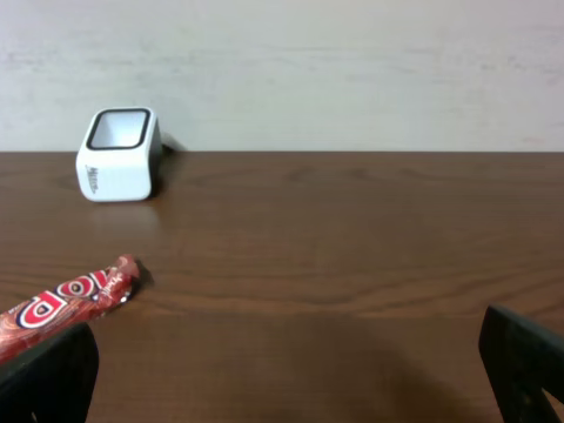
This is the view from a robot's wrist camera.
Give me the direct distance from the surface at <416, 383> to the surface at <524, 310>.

About 12.8 cm apart.

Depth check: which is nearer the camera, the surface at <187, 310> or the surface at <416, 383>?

The surface at <416, 383> is nearer the lens.

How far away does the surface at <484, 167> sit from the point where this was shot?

55.2 cm from the camera.

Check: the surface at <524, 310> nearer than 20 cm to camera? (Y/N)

N.

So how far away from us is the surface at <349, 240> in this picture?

40.3 cm.

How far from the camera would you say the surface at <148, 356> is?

Depth: 28.2 cm.

